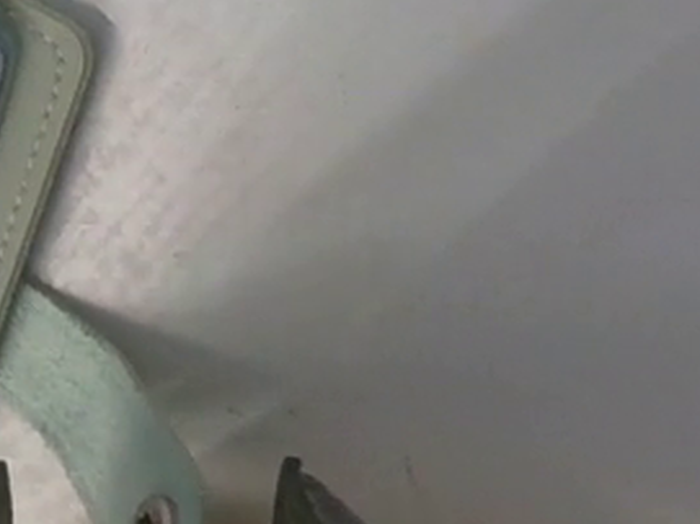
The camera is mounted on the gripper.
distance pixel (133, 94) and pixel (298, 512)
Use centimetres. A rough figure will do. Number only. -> 6
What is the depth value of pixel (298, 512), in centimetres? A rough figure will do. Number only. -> 12
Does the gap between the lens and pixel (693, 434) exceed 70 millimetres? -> Yes.
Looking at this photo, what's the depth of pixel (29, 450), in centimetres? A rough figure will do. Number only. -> 18
